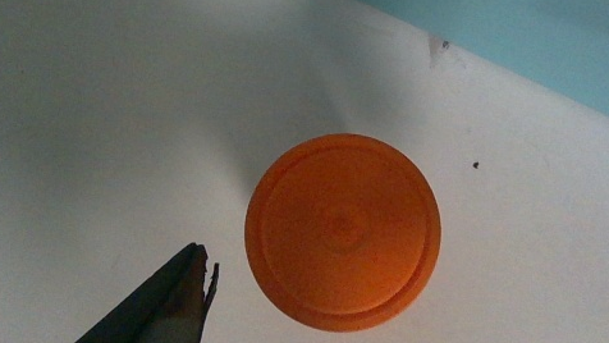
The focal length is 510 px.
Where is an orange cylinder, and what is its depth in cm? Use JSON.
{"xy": [340, 231], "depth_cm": 11.7}
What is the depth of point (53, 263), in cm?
19.0
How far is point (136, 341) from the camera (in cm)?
7.4
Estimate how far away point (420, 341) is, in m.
0.186
